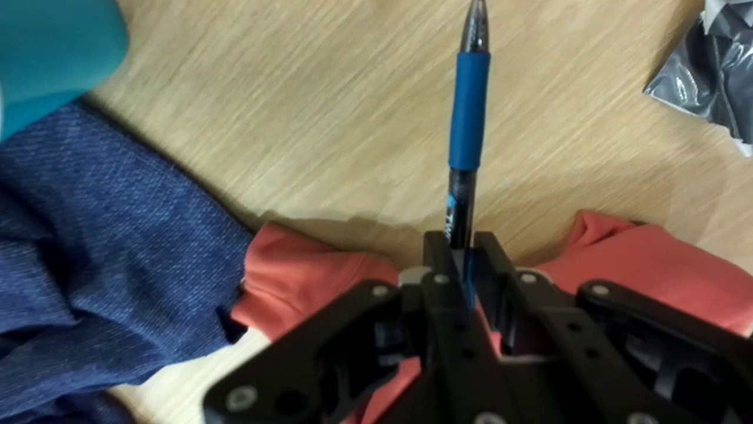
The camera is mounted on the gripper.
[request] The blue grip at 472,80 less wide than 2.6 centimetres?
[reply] Yep.
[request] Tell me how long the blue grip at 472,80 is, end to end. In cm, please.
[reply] 3.9
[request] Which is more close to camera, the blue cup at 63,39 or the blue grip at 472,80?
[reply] blue grip
